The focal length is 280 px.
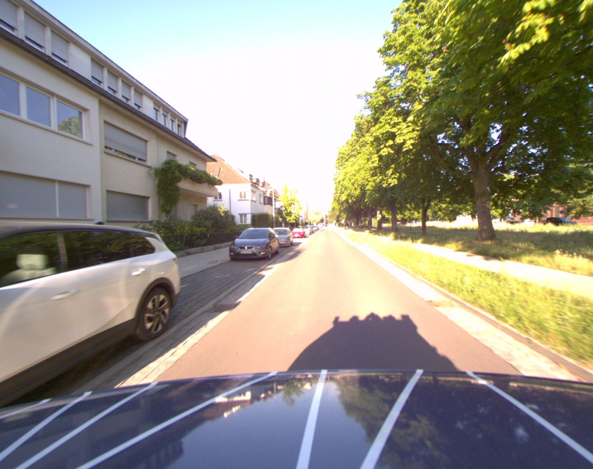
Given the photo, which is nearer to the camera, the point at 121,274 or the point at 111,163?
the point at 121,274

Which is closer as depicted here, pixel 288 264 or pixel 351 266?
pixel 351 266

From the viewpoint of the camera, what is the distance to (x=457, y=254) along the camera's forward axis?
33.0 ft

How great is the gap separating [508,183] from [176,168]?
18.5 m

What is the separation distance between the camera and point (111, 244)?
3.83m

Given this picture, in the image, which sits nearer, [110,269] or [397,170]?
[110,269]

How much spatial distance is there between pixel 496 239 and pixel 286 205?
4577 cm

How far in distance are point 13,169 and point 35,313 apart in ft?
32.1

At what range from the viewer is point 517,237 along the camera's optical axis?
12.6 metres

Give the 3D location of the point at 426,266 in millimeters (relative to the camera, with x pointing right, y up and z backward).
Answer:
(3808, -930, -7823)

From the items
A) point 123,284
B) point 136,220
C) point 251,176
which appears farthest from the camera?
point 251,176

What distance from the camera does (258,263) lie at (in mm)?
12837

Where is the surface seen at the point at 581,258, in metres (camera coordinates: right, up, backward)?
(7.54, -0.64, -6.73)

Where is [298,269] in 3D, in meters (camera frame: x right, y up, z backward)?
(0.15, -1.30, -10.69)

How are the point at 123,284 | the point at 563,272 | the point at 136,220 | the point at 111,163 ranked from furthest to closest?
the point at 136,220, the point at 111,163, the point at 563,272, the point at 123,284

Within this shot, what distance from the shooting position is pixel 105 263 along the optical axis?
3.66m

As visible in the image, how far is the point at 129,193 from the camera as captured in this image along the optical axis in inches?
587

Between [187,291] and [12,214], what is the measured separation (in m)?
6.58

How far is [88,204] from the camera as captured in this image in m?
12.3

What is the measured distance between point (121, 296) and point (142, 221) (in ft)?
45.8

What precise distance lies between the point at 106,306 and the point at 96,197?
37.4 feet

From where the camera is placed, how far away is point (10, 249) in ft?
9.10

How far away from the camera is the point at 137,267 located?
404 centimetres
